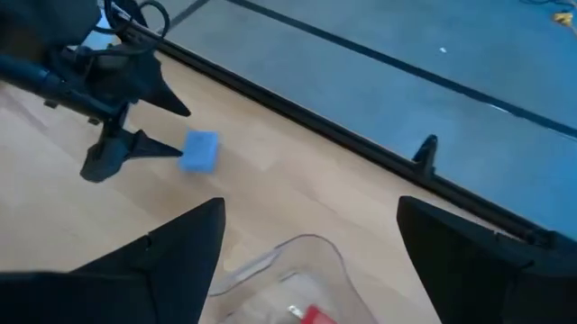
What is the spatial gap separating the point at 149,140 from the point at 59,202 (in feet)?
0.637

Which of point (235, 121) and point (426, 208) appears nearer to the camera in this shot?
point (426, 208)

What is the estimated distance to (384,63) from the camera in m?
1.766

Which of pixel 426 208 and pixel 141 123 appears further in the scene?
pixel 141 123

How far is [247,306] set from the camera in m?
0.340

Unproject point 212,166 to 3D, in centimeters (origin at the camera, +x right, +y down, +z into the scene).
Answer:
(-10.7, 1.0, 41.7)

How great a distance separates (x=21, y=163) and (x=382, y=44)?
1891 millimetres

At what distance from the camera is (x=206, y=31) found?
1.915 meters

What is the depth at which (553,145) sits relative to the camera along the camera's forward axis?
1483 mm

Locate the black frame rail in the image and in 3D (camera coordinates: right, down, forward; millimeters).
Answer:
(361, 143), at (111, -25, 439)

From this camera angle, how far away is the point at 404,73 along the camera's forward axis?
1723mm

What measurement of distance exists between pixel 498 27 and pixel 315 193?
2.276 metres

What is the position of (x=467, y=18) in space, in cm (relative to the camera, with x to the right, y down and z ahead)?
(124.4, -98.1, 200.5)

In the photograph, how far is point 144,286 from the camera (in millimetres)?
57

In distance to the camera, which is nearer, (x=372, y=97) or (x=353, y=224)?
(x=353, y=224)

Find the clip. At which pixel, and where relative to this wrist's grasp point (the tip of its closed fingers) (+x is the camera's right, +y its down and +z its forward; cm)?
(200, 150), offset (-13.4, -3.2, 30.7)

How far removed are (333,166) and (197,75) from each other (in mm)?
296

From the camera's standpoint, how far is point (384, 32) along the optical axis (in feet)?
6.289

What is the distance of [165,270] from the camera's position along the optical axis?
6.5 cm
